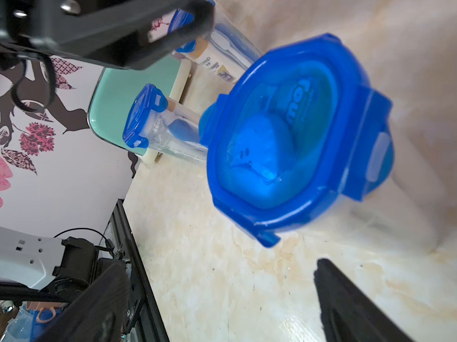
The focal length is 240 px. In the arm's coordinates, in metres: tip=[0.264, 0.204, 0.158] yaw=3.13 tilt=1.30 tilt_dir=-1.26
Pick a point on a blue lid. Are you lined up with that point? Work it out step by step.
Blue lid: at (150, 100)
Where the gripper would land if lowered vertically: (380, 310)
Offset right in the image ≈ -0.142 m
Offset up in the image ≈ 0.216 m
Image right, in the arm's axes = (cos(yaw), sin(yaw)) = (cos(3.13), sin(3.13)) = (-1.000, 0.012)
Image up, in the arm's axes = (-sin(yaw), cos(yaw)) = (-0.012, -1.000)
Move = offset right * image right + offset up * image up = -0.142 * (-1.000, 0.012) + 0.216 * (-0.012, -1.000) = (0.139, -0.218) m
New position = tip + move = (0.264, 0.204) + (0.139, -0.218) = (0.403, -0.014) m
Length of the move = sqrt(0.139^2 + (-0.218)^2) = 0.259 m
Lined up (within 0.02 m)? 0.259 >= 0.02, so no
